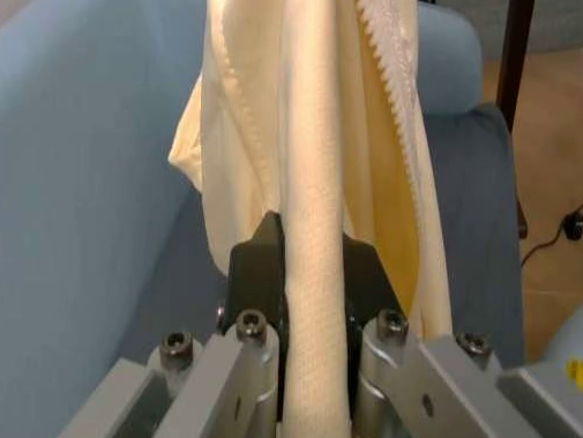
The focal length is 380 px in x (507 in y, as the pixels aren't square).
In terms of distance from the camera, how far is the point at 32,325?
0.514 meters

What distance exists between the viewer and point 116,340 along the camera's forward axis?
65.9cm

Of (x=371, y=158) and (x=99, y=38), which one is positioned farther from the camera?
(x=99, y=38)

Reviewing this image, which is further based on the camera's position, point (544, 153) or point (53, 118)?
point (544, 153)

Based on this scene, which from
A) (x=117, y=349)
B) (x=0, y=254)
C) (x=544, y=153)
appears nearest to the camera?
(x=0, y=254)

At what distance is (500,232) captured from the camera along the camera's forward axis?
57.6 centimetres

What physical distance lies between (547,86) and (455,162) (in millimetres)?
838

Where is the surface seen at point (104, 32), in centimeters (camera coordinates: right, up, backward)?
(-33.8, 25.1, -65.7)

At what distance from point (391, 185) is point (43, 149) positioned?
57.1cm

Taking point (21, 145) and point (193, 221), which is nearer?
point (21, 145)

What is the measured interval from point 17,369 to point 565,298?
1.082 meters

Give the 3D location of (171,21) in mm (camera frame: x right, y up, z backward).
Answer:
(-243, 298, -749)

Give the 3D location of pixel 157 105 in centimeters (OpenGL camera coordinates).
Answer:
(-28.5, 18.0, -78.2)

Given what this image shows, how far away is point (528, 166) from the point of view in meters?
1.098

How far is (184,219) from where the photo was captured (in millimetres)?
809

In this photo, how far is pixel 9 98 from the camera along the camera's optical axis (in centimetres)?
50.5

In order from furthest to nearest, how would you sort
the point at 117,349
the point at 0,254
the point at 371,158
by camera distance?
the point at 117,349 > the point at 0,254 > the point at 371,158

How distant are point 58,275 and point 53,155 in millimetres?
142

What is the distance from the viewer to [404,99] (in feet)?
0.489

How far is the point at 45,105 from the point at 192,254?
0.325 m

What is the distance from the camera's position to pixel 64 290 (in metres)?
0.563

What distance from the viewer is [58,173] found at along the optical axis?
0.564m

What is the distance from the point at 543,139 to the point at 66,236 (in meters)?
1.235
